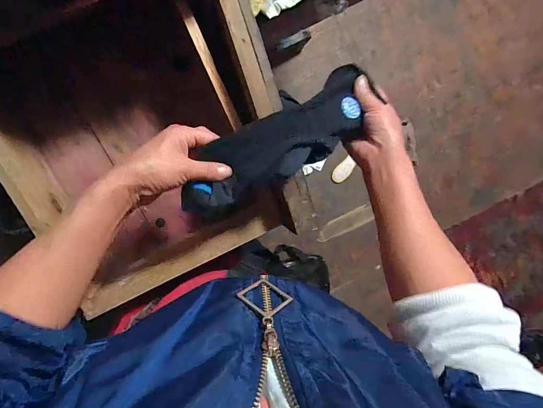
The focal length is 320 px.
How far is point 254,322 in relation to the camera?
208 mm

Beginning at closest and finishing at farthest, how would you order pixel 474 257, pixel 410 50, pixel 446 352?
pixel 446 352 < pixel 410 50 < pixel 474 257

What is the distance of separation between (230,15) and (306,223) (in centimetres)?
25.8

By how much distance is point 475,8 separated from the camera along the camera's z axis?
4.259 feet

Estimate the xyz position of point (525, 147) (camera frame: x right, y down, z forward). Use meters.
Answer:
(1.010, -0.223, 1.322)

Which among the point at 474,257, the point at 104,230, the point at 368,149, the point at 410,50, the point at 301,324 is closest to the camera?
the point at 301,324

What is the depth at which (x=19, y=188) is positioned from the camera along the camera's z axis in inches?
15.27

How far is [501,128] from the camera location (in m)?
1.315

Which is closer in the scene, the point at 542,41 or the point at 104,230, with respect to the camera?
the point at 104,230

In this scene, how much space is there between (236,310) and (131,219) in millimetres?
361

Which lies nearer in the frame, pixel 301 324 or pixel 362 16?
pixel 301 324

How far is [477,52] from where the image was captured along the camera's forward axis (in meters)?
1.319

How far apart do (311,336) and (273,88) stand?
288mm

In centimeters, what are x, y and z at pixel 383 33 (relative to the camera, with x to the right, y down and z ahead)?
(38.9, -59.0, 116.2)

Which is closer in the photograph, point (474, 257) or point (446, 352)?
point (446, 352)

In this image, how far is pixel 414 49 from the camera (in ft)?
3.884

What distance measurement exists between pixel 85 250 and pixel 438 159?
1301 mm

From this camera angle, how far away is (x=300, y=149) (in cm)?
36.9

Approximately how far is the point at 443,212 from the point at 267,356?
1311 mm

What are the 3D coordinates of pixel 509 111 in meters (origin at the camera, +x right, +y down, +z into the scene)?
(0.933, -0.359, 1.309)

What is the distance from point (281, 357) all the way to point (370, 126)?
30.3cm

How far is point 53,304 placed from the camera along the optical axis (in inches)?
10.08

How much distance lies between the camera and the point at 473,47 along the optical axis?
1321mm
